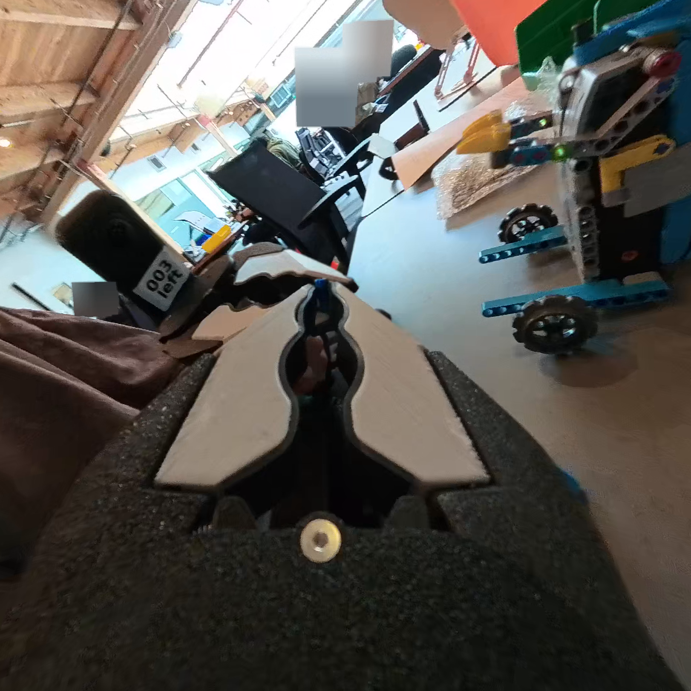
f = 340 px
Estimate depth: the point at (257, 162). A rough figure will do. About 130 cm.
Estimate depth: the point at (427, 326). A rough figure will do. About 30 cm.
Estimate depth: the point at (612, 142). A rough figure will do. About 15 cm.
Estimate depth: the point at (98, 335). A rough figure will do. About 36 cm.
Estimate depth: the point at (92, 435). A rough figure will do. About 26 cm.
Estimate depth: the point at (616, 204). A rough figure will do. About 17 cm.
